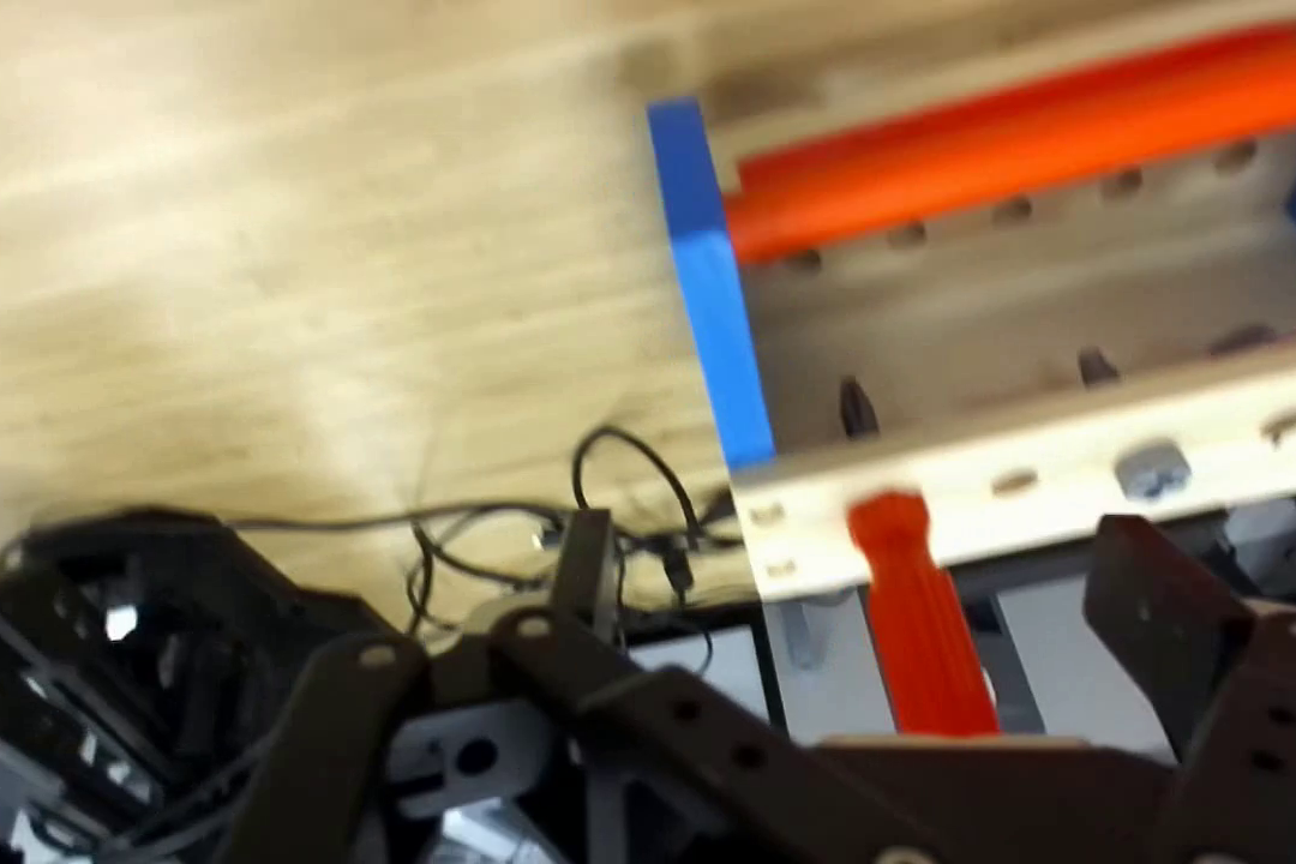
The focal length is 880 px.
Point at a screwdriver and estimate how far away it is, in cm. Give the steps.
Pixel: (924, 631)
Endpoints: (872, 635), (961, 607)
Span in the image = √((961 - 872)² + (635 - 607)²) = 93 px
Real span ≈ 2.6 cm
Distance = focal length · real span / span in the image = 880 · 2.6 / 93 = 24.6 cm
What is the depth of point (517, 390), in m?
0.395
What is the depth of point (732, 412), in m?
0.252
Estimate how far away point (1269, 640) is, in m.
0.112
